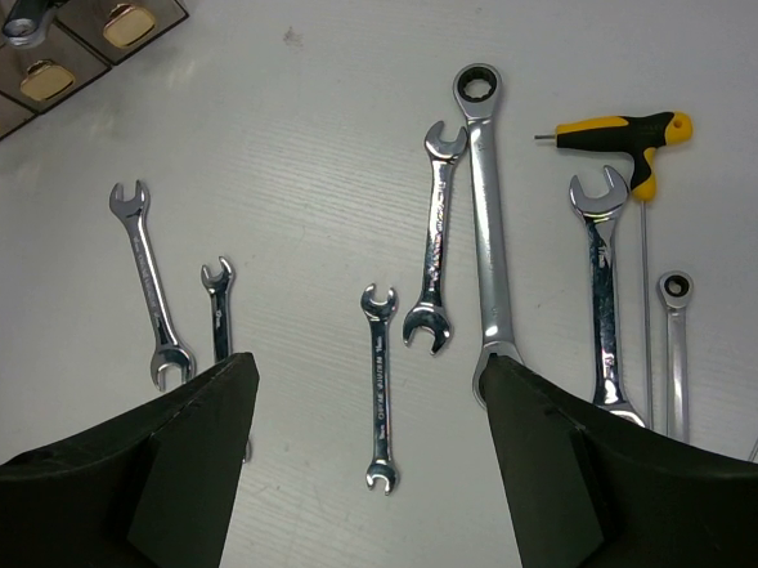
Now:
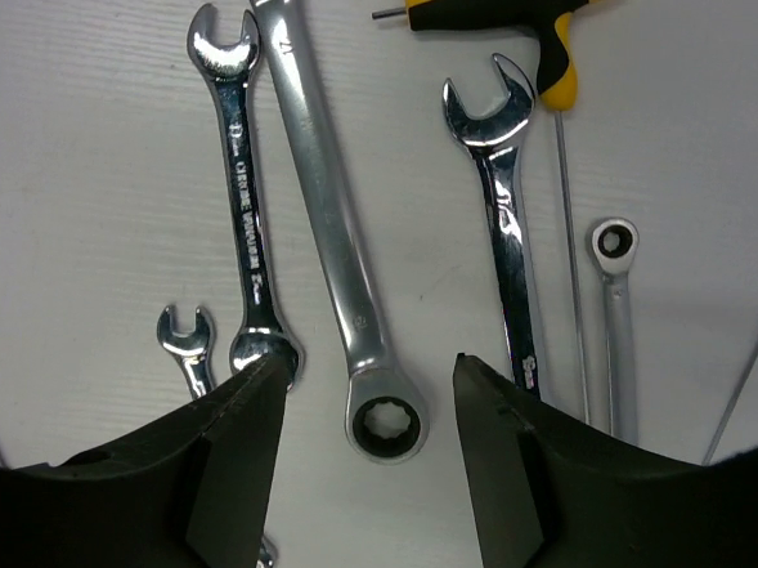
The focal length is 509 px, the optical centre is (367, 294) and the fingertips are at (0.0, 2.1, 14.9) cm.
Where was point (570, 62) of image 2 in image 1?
[652, 174]
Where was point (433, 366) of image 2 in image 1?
[540, 350]
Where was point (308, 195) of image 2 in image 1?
[476, 231]
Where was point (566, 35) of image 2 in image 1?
[651, 159]
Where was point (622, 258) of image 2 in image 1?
[681, 297]
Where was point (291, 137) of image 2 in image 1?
[474, 196]
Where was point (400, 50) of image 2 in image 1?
[548, 159]
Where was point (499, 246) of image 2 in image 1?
[596, 277]
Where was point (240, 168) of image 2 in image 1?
[437, 209]
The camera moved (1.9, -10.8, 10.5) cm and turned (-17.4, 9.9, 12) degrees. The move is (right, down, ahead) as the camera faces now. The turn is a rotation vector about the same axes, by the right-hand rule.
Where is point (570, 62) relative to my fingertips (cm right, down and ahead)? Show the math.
Match in image 1: (652, 174)
Lens distortion: small
Corrected for the turn = (652, 174) rotated by (17.4, -9.9, -12) degrees = (528, -44)
Disparity in y = -44 − 62 = -106 px
Pixels from centre = -44 − 294 = -338 px
Depth = (focal length × move down − pixels from centre × move ahead) / disparity = (509 × (-10.8) − (-338) × 10.5) / (-106) = (-5497.2 − (-3549)) / (-106) = -1948.2 / (-106) = 18.4 cm
Right of the camera = (x − centre x) × depth / focal length = (570 − 367) × 18.4 / 509 = 7.3 cm
Down from the camera = (y − centre y) × depth / focal length = (62 − 294) × 18.4 / 509 = -8.4 cm
From the fingertips = (right, down, depth) − fingertips = (7.3, -8.4, 18.4) − (0.0, 2.1, 14.9) = (7.3, -10.5, 3.5) cm
Between the fingers? no
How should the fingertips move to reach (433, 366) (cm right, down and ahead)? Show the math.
Match in image 1: (540, 350)
Lens distortion: small
Corrected for the turn = (540, 350) rotated by (17.4, -9.9, -12) degrees = (441, 168)
Disparity in y = 168 − 366 = -198 px
Pixels from centre = 168 − 294 = -126 px
Depth = (focal length × move down − pixels from centre × move ahead) / disparity = (509 × (-10.8) − (-126) × 10.5) / (-198) = (-5497.2 − (-1323)) / (-198) = -4174.2 / (-198) = 21.1 cm
Right of the camera = (x − centre x) × depth / focal length = (433 − 367) × 21.1 / 509 = 2.7 cm
Down from the camera = (y − centre y) × depth / focal length = (366 − 294) × 21.1 / 509 = 3.0 cm
From the fingertips = (right, down, depth) − fingertips = (2.7, 3.0, 21.1) − (0.0, 2.1, 14.9) = (2.7, 0.9, 6.2) cm
Between the fingers? no
